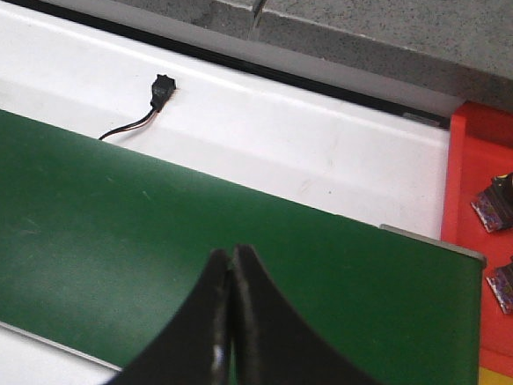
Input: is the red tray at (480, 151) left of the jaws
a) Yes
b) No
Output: b) No
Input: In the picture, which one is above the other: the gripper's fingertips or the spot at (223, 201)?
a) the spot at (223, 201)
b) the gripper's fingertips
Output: a) the spot at (223, 201)
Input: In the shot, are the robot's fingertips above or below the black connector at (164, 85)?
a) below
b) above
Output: a) below
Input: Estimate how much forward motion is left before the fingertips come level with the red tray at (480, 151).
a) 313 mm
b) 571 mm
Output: a) 313 mm
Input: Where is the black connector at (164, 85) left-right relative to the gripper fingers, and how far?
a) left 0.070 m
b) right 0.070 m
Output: a) left 0.070 m
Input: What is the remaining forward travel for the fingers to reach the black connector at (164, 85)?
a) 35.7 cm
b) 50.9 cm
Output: a) 35.7 cm
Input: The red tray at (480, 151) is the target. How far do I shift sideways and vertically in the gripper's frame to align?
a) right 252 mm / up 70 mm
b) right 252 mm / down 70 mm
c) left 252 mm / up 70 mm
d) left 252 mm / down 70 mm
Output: b) right 252 mm / down 70 mm
